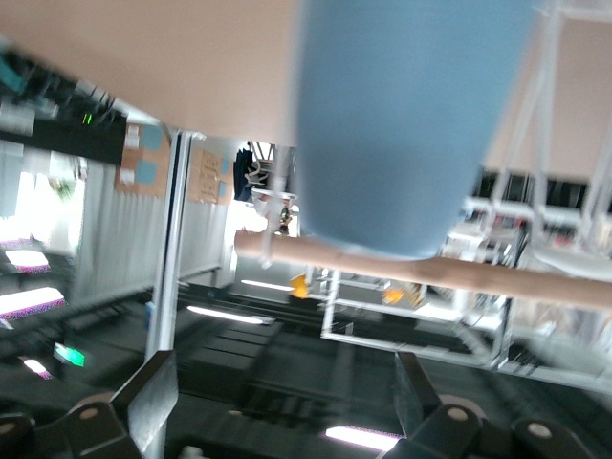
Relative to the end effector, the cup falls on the right.
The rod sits 11.1 cm from the gripper's fingertips.
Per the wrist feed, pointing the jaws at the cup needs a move up.
